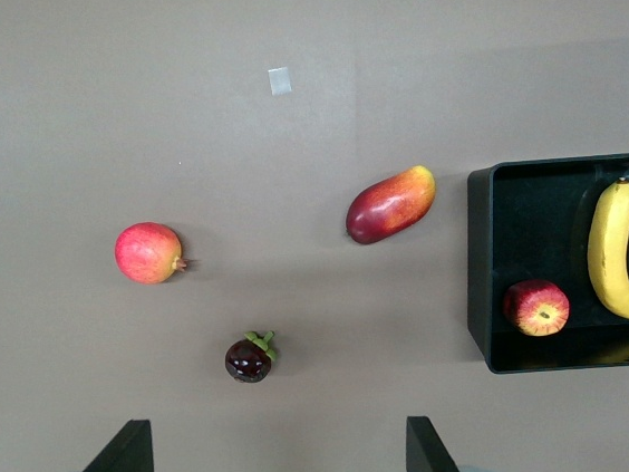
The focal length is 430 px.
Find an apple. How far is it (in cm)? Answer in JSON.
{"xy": [536, 307], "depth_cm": 51.9}
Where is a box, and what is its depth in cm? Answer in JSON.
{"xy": [482, 272], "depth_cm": 50.1}
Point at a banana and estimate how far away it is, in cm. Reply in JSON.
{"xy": [611, 263], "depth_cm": 53.0}
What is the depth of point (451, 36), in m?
0.511
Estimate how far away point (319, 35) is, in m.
0.514
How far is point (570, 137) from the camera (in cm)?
53.3
